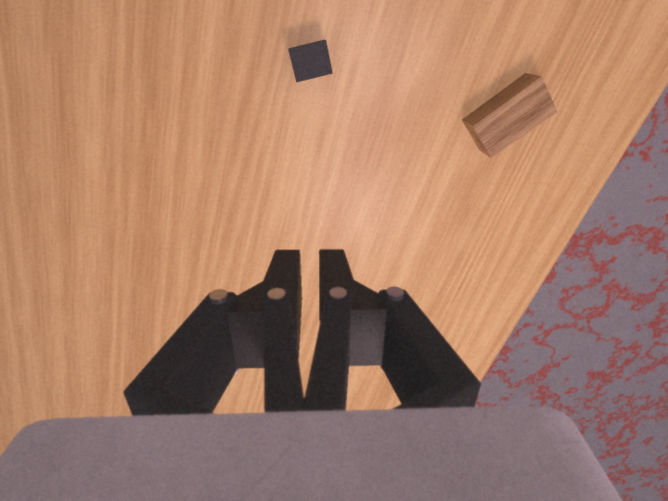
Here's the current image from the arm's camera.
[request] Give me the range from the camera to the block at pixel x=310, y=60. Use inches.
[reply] 13.5 inches
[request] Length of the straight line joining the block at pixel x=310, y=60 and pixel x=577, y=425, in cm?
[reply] 234.5 centimeters
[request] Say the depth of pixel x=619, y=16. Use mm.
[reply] 369 millimeters
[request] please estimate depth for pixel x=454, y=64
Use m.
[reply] 0.378 meters
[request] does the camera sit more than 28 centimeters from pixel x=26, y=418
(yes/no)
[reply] yes
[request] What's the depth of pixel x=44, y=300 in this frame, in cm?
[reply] 46.6 centimeters
